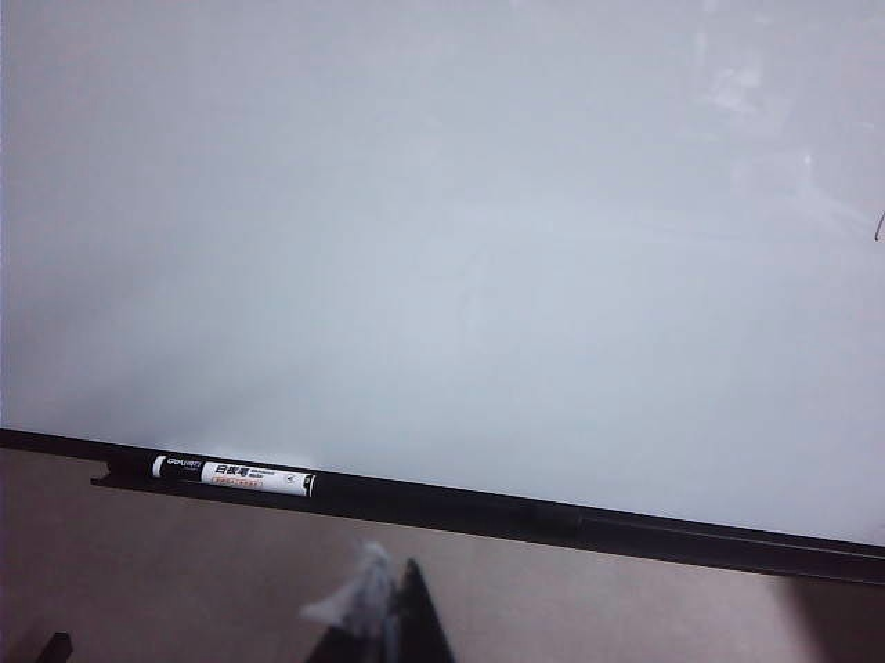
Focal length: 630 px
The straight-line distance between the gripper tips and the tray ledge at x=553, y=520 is 38.2 centimetres.
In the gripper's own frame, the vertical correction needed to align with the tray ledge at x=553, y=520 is 26.0 centimetres down.
